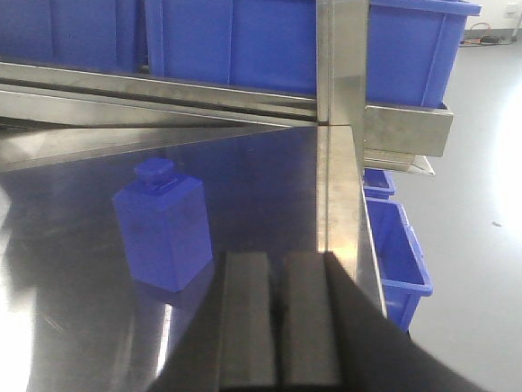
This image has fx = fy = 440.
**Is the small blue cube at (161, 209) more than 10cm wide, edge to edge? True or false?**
false

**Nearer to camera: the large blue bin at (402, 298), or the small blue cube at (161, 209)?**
small blue cube

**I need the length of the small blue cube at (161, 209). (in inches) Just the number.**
3.6

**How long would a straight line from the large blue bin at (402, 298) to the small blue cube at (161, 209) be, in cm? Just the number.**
81.3

